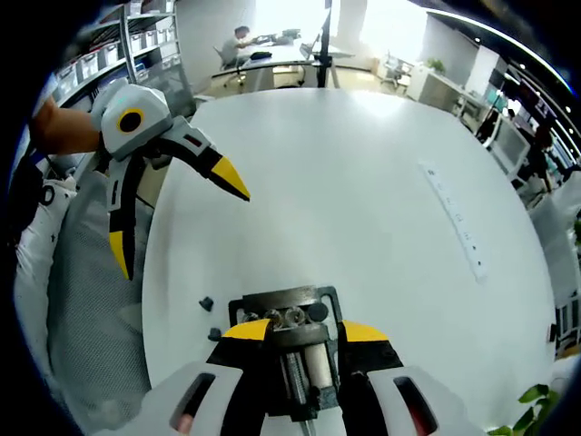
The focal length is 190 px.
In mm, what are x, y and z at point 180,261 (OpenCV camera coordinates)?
(-183, 44, 250)

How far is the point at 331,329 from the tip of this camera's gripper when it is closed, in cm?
11.2

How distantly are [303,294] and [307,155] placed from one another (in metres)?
0.275

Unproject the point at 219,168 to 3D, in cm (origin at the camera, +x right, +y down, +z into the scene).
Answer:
(-7.8, -6.1, 16.7)

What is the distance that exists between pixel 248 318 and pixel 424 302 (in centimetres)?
24.4

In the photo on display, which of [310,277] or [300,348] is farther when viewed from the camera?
[310,277]

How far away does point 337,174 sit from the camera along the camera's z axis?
34.0cm

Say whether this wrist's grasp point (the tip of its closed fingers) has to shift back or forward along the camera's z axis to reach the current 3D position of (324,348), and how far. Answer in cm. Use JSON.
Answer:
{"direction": "forward", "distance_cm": 5.5}

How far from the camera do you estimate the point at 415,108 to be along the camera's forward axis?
0.572 meters

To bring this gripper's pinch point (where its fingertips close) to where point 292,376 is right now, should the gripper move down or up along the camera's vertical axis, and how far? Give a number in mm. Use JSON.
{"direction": "down", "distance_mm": 87}

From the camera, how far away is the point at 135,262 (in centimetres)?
24.6

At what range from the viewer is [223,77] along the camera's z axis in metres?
2.817

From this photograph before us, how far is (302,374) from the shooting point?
0.163m

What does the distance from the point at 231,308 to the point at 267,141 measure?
33.8cm

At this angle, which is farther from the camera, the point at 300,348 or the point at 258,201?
the point at 258,201

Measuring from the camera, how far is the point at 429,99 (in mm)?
2361

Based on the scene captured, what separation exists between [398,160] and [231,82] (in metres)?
3.737

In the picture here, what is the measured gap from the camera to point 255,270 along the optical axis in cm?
25.1

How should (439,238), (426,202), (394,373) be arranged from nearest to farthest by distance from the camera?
(394,373)
(439,238)
(426,202)

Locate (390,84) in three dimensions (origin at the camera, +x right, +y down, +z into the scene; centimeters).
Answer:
(191.5, -312.9, 288.0)

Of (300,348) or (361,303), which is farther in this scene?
(361,303)

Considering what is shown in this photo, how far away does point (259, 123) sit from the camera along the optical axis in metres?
0.421

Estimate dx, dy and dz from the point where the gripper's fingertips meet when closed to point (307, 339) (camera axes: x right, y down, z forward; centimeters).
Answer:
(0.3, 4.5, 4.7)

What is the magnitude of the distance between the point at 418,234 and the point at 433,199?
111mm

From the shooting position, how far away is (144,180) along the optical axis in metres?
1.318

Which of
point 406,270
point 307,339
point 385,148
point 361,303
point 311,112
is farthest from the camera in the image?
point 311,112

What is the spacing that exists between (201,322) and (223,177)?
18.7cm
